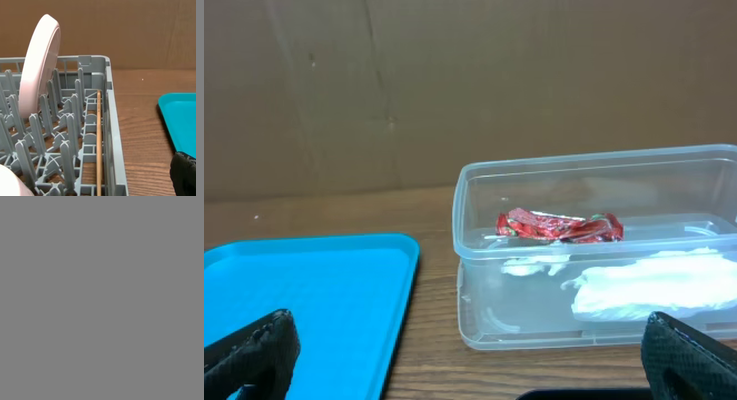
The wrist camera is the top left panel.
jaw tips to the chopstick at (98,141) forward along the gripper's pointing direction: 16 centimeters.
